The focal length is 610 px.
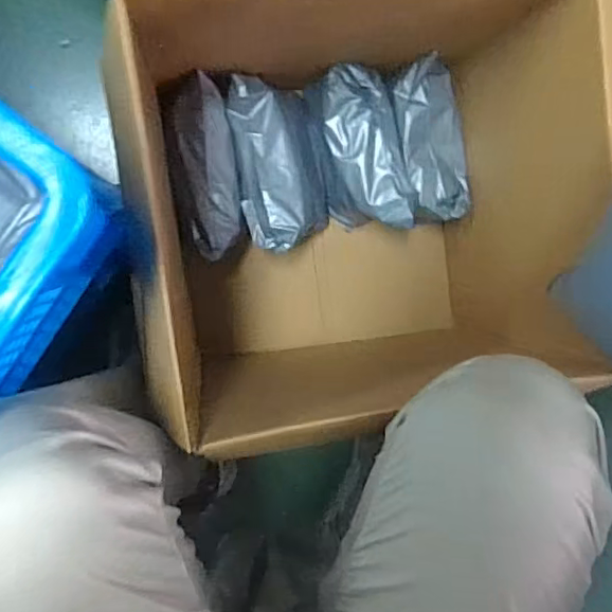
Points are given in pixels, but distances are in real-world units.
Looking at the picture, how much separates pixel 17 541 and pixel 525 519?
279mm

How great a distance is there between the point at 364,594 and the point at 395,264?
0.496 m

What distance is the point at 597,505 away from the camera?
0.375 metres

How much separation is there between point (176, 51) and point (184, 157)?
11.0 cm

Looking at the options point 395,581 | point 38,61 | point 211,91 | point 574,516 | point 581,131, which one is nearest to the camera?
point 574,516

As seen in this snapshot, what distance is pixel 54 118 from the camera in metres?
0.797

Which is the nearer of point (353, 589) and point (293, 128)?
point (353, 589)

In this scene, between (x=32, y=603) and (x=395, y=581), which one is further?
(x=395, y=581)

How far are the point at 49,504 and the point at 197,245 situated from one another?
1.268ft

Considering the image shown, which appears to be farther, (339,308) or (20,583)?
(339,308)

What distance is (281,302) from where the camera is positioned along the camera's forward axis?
0.816 m

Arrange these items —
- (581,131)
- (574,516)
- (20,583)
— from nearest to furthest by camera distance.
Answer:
(20,583)
(574,516)
(581,131)

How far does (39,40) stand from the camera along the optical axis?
0.787 metres

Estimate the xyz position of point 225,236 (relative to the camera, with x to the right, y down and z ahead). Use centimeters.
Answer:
(-9.1, -7.8, 68.4)

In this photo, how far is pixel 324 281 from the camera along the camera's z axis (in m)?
0.832

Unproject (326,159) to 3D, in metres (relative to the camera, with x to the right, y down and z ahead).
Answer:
(0.026, -0.182, 0.760)

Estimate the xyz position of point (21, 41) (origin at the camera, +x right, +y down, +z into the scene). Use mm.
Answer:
(-369, -343, 792)

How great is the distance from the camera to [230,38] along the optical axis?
0.630m

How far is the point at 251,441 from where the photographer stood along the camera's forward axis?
1.501 ft

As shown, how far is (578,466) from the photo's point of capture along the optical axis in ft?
1.187

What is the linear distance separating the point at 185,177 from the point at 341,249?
9.66 inches

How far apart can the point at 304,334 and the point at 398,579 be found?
0.452 meters

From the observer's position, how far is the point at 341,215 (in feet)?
2.676
